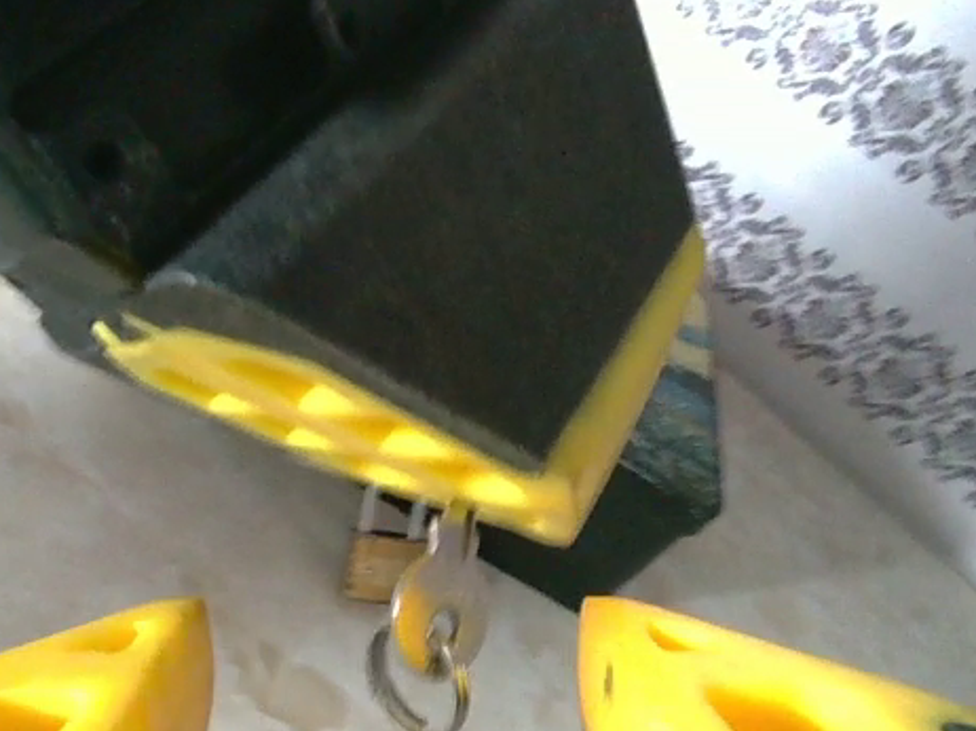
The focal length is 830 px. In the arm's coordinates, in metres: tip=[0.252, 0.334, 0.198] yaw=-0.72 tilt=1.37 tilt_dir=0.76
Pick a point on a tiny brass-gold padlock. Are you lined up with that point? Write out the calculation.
Tiny brass-gold padlock: pixel (379, 558)
Where the gripper would land if lowered straight down: (396, 639)
Gap right in the image ≈ 0.072 m (as if seen from straight overhead; perspective puts the point's pixel left of the landing spot)
Gap up in the image ≈ 0.142 m
Image right, in the arm's axes = (cos(yaw), sin(yaw)) = (cos(-0.72), sin(-0.72)) = (0.752, -0.659)
Image up, in the arm's axes = (-sin(yaw), cos(yaw)) = (0.659, 0.752)
Move = gap right · image right + gap up · image up = 0.072 · (0.752, -0.659) + 0.142 · (0.659, 0.752) = (0.148, 0.059) m
Target = tip + move = (0.252, 0.334) + (0.148, 0.059) = (0.400, 0.393) m
Distance to move = √(0.148² + 0.059²) = 0.159 m
Lined up (within 0.02 m)? 0.159 ≥ 0.02, so no
